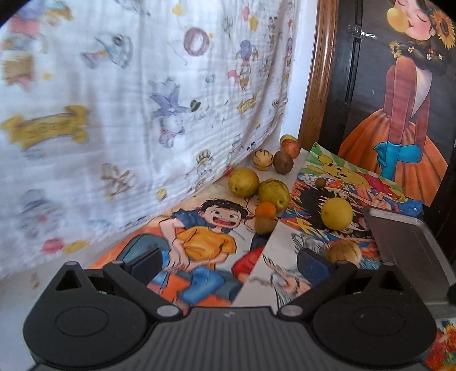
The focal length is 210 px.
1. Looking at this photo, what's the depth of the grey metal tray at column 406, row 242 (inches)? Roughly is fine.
It's roughly 13in from the lens.
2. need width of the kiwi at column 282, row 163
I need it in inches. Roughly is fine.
I'd put it at 2in.
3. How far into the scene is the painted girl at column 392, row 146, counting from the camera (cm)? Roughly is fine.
It's about 73cm away.
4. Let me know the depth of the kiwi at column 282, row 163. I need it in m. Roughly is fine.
0.50m from the camera.
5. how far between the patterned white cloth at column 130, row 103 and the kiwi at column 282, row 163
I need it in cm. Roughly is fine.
Roughly 40cm.
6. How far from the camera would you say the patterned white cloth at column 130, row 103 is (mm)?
That's 157mm.
